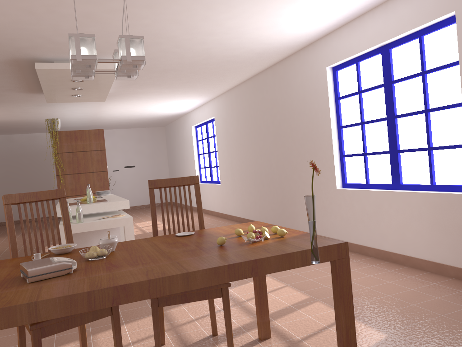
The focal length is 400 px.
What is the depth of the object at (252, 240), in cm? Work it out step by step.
Edge pixels: (241, 236), (265, 236)
Actual span ≈ 11.5 cm
Apparent span = 265 − 241 = 24 px
Distance = focal length × actual span ÷ apparent span = 400 × 11.5 ÷ 24 = 191.7 cm
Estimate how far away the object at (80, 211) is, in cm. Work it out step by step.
Edge pixels: (78, 200), (80, 223)
Actual span ≈ 23.9 cm
Apparent span = √((80 − 78)² + (223 − 200)²) = 23 px
Distance = focal length × actual span ÷ apparent span = 400 × 23.9 ÷ 23 = 415.7 cm
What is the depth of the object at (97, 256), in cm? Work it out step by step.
Edge pixels: (79, 252), (113, 247)
Actual span ≈ 15.8 cm
Apparent span = √((113 − 79)² + (252 − 247)²) = 34 px
Distance = focal length × actual span ÷ apparent span = 400 × 15.8 ÷ 34 = 185.9 cm
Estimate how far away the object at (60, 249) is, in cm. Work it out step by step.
Edge pixels: (48, 249), (76, 245)
Actual span ≈ 14.7 cm
Apparent span = √((76 − 48)² + (249 − 245)²) = 28 px
Distance = focal length × actual span ÷ apparent span = 400 × 14.7 ÷ 28 = 210.0 cm
